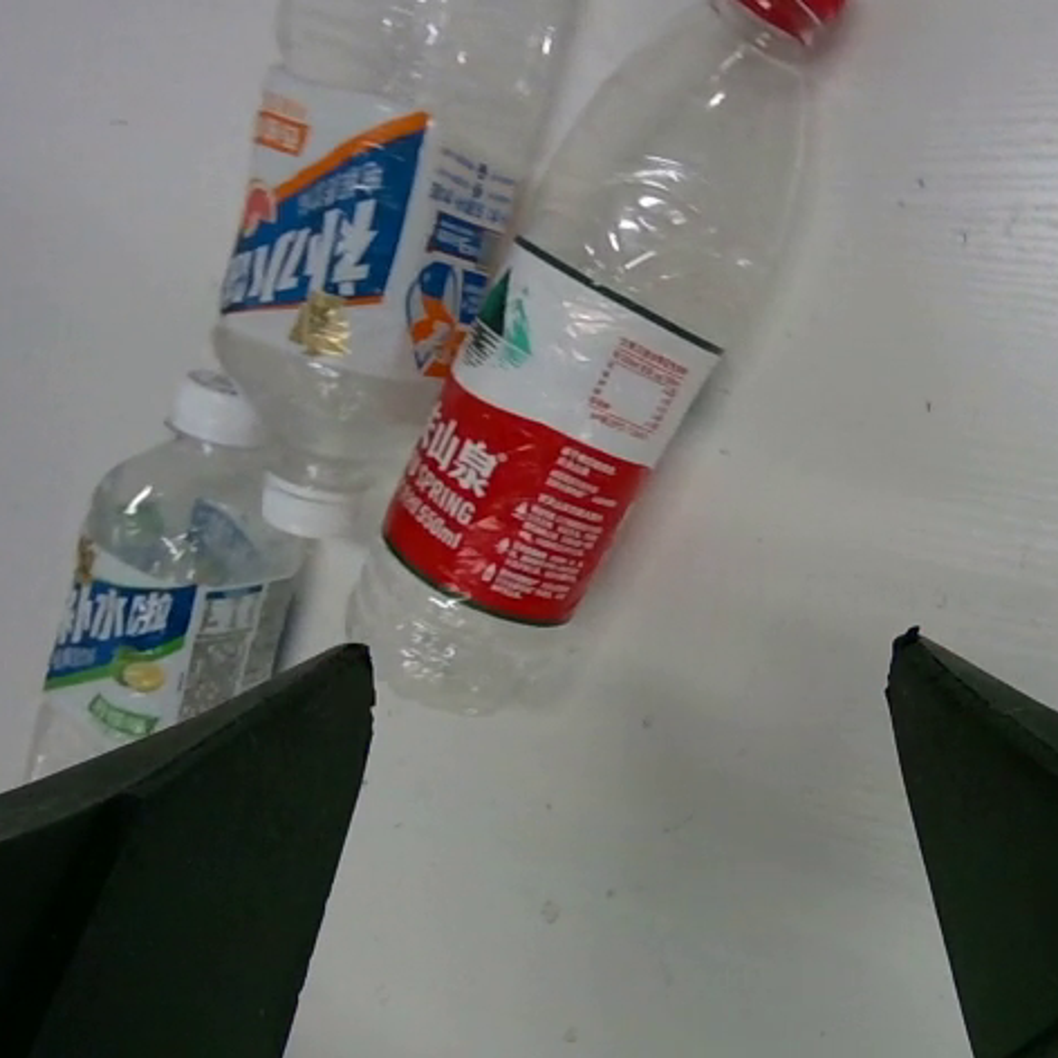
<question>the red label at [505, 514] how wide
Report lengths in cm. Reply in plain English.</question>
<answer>Just about 5.7 cm.</answer>
